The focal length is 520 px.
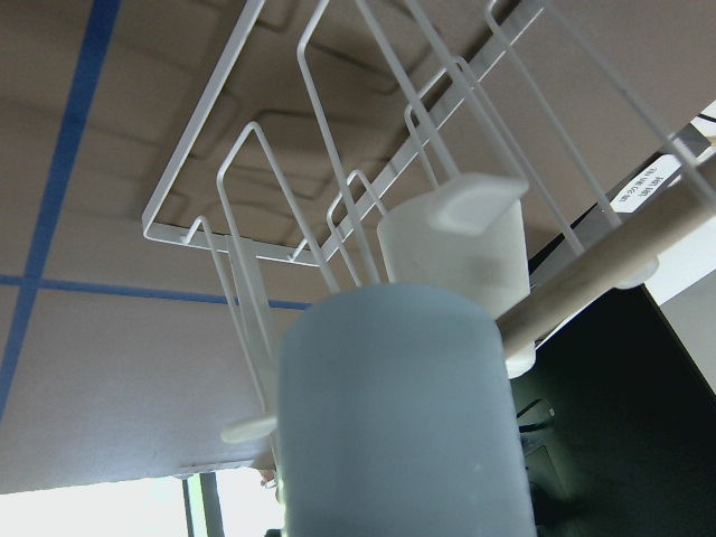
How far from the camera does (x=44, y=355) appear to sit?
396 millimetres

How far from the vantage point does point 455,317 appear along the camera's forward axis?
0.130m

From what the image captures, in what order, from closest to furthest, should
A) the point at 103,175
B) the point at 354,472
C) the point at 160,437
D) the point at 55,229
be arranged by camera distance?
1. the point at 354,472
2. the point at 103,175
3. the point at 55,229
4. the point at 160,437

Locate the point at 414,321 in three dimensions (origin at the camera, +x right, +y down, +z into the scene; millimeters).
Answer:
(13, 13, 124)

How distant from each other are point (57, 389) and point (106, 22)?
0.338 meters

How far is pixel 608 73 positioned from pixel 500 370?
280mm

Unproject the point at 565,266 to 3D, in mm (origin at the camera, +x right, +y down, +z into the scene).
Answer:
(57, 0, 142)

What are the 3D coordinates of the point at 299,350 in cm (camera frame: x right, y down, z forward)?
(-1.5, 2.1, 13.2)

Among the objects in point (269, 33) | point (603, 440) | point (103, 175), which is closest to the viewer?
point (269, 33)

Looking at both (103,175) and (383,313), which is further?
(103,175)

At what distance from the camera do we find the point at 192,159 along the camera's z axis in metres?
0.289

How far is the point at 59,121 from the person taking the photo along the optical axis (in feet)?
0.818

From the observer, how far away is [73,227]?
0.304 meters

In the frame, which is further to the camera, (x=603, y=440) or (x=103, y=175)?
(x=603, y=440)

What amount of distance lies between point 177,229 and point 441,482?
0.264 m

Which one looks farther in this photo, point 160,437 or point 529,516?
point 160,437

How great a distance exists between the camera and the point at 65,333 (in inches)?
15.05

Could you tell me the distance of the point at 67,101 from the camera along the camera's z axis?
0.242 meters

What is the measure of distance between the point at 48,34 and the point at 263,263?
0.657 feet

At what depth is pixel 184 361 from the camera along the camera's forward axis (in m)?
0.465

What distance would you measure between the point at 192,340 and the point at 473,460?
36.7 centimetres

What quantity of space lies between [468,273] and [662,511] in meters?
0.417

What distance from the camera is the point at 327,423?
4.67 inches
